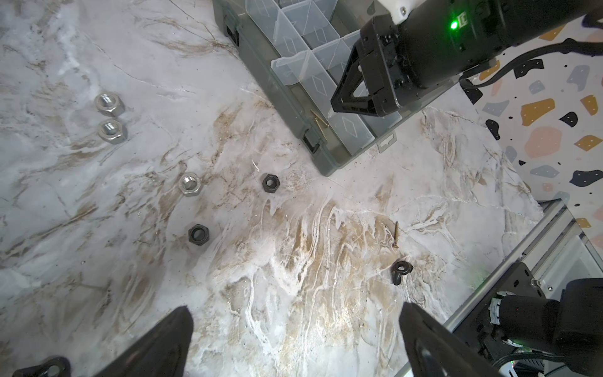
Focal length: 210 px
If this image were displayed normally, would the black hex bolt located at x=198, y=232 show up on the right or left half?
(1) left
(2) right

(1)

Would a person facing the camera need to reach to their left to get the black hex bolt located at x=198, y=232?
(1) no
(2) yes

(1)

